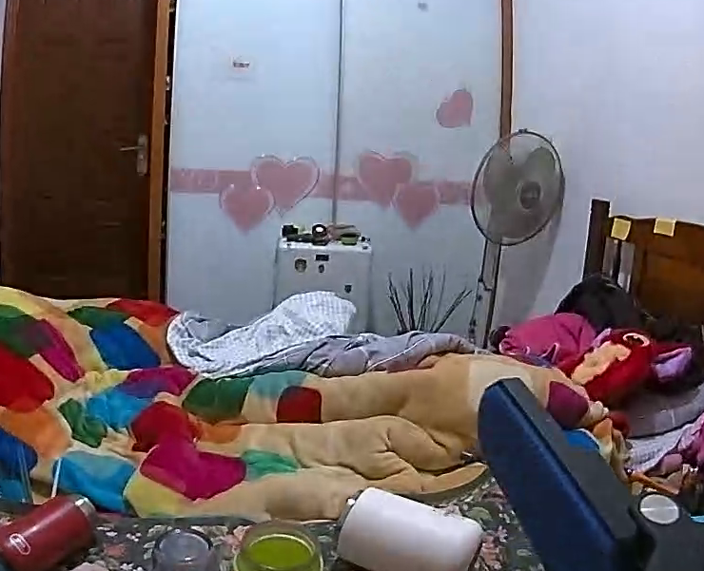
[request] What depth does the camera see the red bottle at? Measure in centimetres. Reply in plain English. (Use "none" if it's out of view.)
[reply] The camera's distance to the red bottle comes out to 48.1 cm.
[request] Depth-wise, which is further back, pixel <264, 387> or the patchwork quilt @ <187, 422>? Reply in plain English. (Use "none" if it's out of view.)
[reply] Comparing the patchwork quilt @ <187, 422> and pixel <264, 387>, the more distant object is pixel <264, 387>.
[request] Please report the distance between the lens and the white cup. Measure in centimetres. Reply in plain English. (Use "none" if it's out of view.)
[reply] The z-distance from the camera to the white cup is 53.1 cm.
